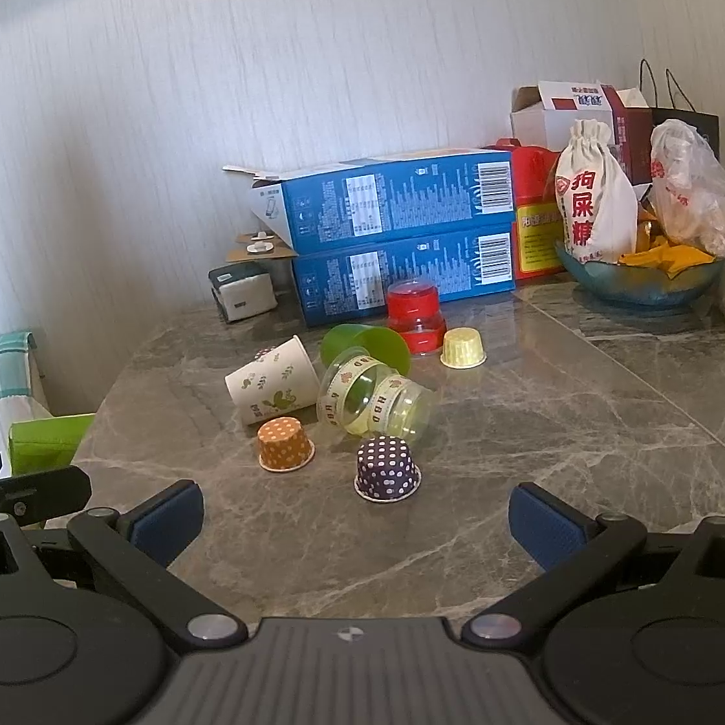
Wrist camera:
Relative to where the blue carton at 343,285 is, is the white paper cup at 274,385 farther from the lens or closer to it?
closer
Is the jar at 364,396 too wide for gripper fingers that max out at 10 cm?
No.
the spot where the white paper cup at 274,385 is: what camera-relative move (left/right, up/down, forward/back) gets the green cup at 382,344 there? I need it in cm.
10.1 left, 3.8 down, 1.2 back
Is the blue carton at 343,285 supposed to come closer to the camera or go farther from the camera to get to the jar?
closer
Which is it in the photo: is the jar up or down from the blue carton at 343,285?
down
